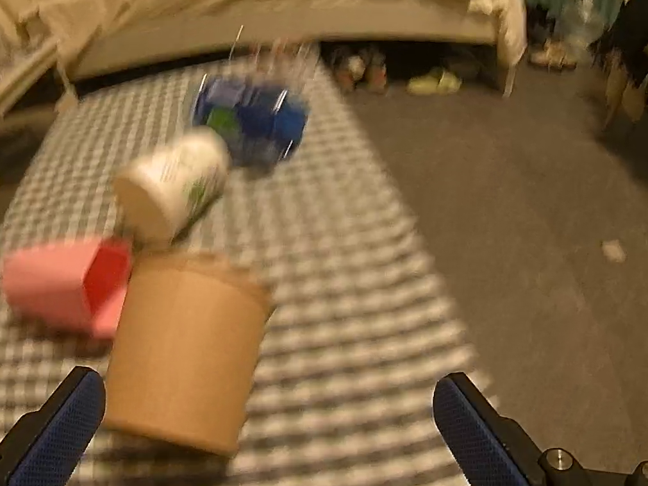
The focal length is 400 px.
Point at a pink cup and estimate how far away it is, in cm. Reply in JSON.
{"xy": [63, 283], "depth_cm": 22.7}
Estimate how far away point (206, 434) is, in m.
0.165
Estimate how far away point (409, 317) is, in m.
0.250
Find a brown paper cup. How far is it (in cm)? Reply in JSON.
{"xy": [194, 315], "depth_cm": 18.1}
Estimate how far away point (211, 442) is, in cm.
16.6
